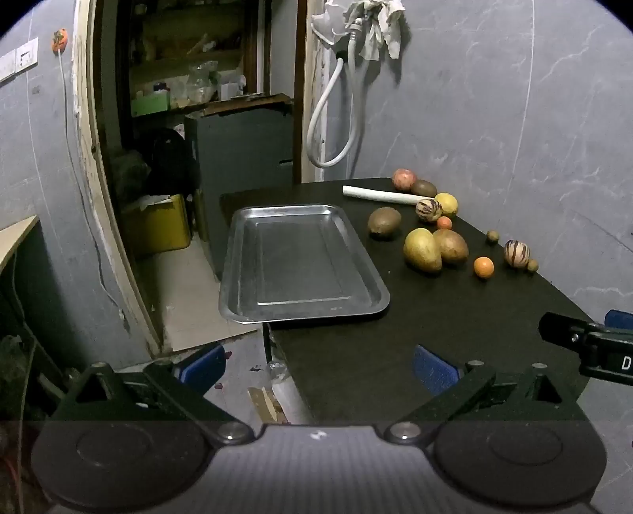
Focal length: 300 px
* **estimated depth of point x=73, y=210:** 0.639 metres.
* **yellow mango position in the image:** x=422, y=250
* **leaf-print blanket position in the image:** Not in the image.
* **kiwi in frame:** YES.
